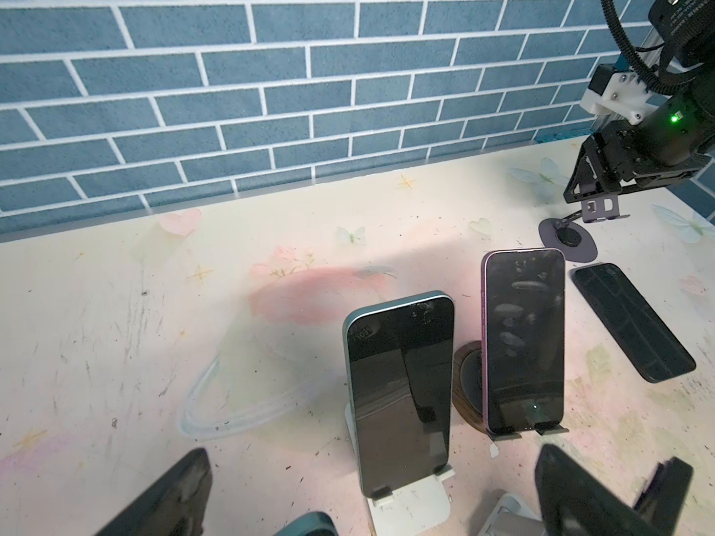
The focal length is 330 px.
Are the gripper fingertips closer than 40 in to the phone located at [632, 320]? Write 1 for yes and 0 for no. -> 1
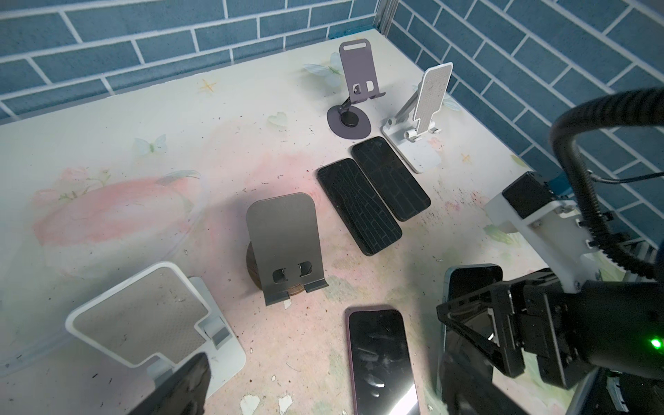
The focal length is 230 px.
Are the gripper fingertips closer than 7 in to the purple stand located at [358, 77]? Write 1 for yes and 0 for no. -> 0
